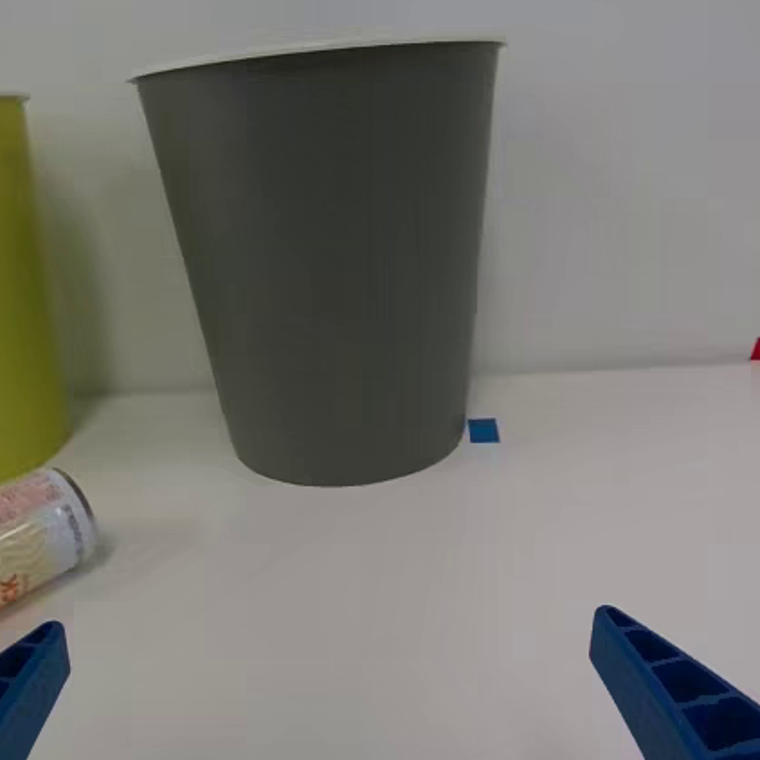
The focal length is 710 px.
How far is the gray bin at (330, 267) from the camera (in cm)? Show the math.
True size: about 22.7 cm
Edge pixels: (316, 48), (337, 487)
Size in the image = sqrt((337 - 316)^2 + (487 - 48)^2) = 440 px
Distance from the camera = focal length * true size / size in the image = 710 * 22.7 / 440 = 36.6 cm
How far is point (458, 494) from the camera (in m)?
0.40
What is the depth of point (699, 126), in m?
0.48
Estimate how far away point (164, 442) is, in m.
0.50
